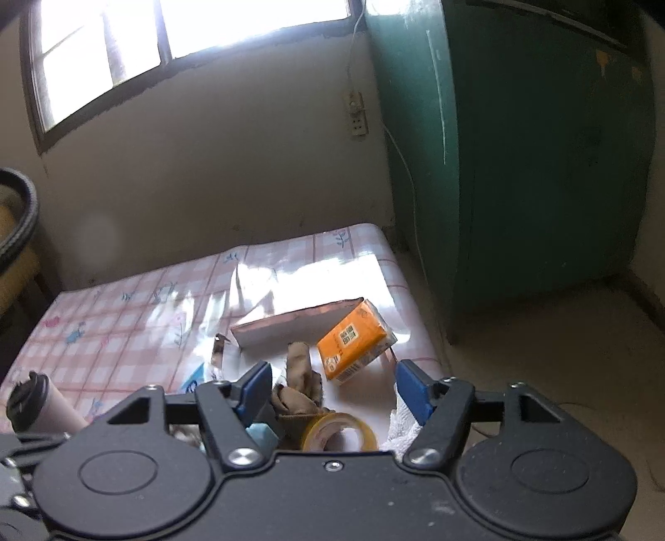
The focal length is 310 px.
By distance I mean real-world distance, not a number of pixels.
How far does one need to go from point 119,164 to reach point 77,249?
1.615ft

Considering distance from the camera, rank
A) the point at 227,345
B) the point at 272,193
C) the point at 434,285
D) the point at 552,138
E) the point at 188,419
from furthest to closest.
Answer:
the point at 272,193 > the point at 434,285 > the point at 552,138 > the point at 227,345 > the point at 188,419

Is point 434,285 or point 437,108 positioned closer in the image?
point 437,108

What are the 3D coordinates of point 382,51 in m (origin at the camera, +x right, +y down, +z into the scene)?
(0.142, -0.725, 0.715)

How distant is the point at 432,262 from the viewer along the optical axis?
0.87 m

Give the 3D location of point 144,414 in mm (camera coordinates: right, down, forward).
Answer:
(-55, 36, 72)

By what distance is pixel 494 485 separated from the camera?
43mm

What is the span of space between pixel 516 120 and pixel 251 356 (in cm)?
63.9

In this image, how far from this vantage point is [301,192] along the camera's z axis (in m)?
1.12

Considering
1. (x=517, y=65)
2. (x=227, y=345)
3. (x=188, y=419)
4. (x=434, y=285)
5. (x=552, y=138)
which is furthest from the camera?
(x=434, y=285)

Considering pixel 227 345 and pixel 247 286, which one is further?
pixel 247 286

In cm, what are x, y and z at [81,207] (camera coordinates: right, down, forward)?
(-109.8, -36.5, 96.0)

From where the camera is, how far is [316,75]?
2.862ft

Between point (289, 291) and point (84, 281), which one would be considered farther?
point (84, 281)

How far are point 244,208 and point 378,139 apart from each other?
57.4 cm

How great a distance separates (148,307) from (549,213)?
901 mm

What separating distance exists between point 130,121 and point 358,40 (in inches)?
34.62

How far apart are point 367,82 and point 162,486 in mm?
1170

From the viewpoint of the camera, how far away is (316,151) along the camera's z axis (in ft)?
3.41

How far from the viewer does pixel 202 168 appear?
3.290ft

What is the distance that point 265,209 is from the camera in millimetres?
1141

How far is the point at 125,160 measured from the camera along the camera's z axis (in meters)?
0.91

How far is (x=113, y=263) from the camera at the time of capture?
1.14m
